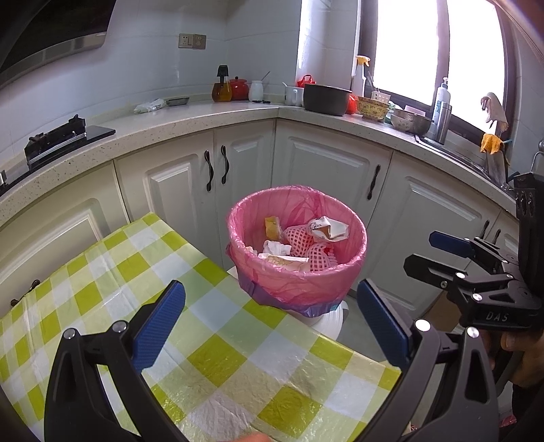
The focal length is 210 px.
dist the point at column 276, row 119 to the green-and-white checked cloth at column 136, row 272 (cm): 70.0
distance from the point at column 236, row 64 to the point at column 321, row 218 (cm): 107.8
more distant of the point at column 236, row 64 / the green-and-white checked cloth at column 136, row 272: point at column 236, row 64
